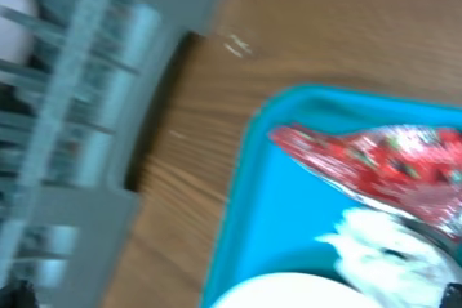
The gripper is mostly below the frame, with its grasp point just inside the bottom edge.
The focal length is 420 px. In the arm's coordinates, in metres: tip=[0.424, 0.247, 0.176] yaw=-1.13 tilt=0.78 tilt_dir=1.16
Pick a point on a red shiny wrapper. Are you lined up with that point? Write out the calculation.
Red shiny wrapper: at (413, 170)
Spot straight below the gripper: (397, 249)
Offset right in the picture ≈ 0.008 m
Offset up in the picture ≈ 0.043 m
Picture right, in the arm's axes = (cos(yaw), sin(yaw)) = (cos(-1.13), sin(-1.13)) = (0.427, -0.904)
Picture up, in the arm's axes = (-sin(yaw), cos(yaw)) = (0.904, 0.427)
Move = offset right × picture right + offset up × picture up = 0.008 × (0.427, -0.904) + 0.043 × (0.904, 0.427) = (0.042, 0.011) m
Target = tip + move = (0.424, 0.247) + (0.042, 0.011) = (0.466, 0.258) m
Distance to move = √(0.042² + 0.011²) = 0.043 m
Lined up (within 0.02 m)? 0.043 ≥ 0.02, so no
